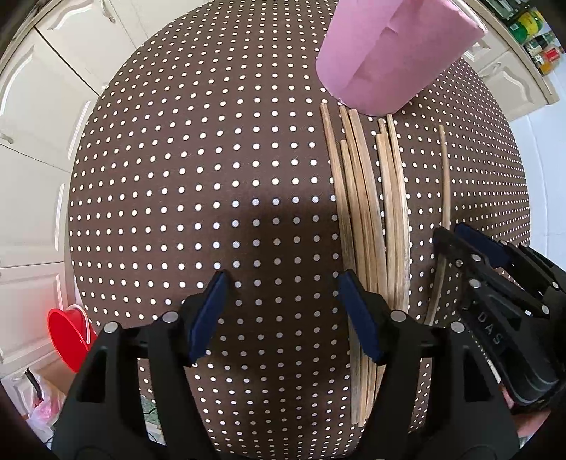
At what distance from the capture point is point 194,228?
0.117 m

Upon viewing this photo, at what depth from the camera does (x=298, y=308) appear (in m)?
0.119

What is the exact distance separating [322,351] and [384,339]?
0.066 m

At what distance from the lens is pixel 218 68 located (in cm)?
12.7

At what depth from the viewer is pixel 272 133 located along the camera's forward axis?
0.127 metres

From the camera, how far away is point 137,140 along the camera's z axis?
0.117 metres

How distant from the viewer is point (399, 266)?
0.125 metres

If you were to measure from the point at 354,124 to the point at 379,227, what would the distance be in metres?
0.069

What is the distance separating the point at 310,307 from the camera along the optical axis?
0.394 feet

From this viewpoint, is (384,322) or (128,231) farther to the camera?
(128,231)

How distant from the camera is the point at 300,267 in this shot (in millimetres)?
122

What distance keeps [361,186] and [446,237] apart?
0.074 metres

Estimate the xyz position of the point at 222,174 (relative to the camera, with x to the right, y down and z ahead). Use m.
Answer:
(-0.036, -0.026, 0.121)

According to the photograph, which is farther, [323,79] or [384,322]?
[323,79]

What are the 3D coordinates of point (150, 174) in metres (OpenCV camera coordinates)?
(-0.085, -0.028, 0.118)

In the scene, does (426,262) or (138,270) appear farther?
(426,262)

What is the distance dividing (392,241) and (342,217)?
0.038 metres

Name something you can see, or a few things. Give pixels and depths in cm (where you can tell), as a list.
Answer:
- plastic bag (42, 407)
- brown polka-dot table (195, 177): 12.0 cm
- pink cup (393, 53): 7.9 cm
- red bucket (69, 336)
